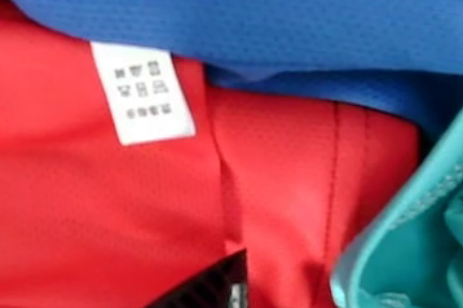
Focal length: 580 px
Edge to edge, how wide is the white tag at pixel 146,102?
1.3cm
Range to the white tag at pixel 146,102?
9.7cm
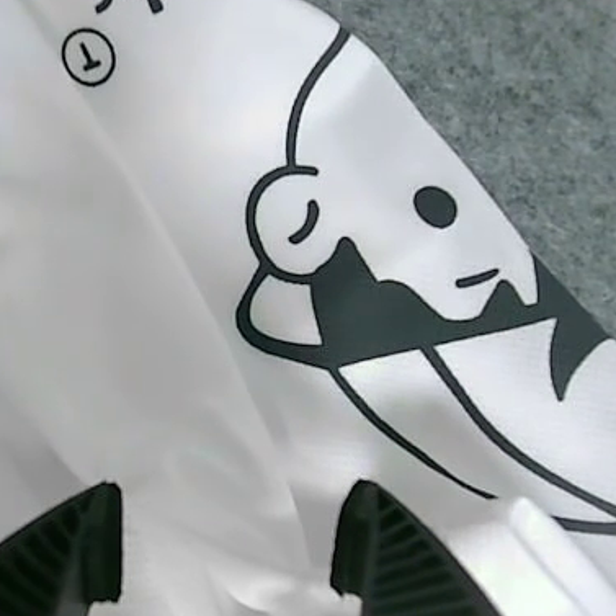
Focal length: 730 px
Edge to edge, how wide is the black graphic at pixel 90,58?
1.1cm
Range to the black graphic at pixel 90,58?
16.0cm
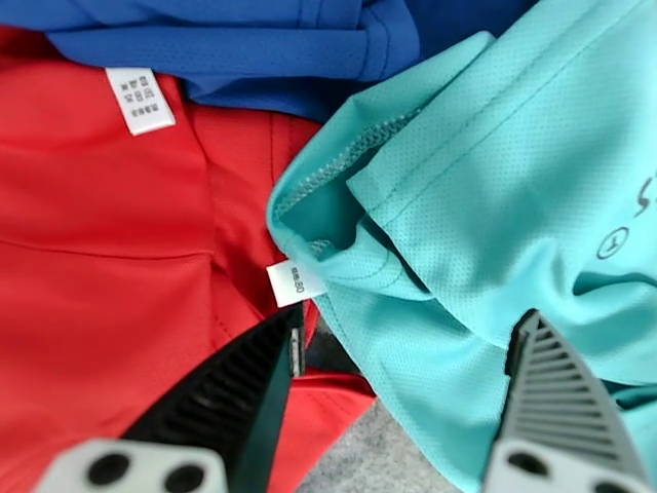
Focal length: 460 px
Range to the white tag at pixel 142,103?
12.4cm
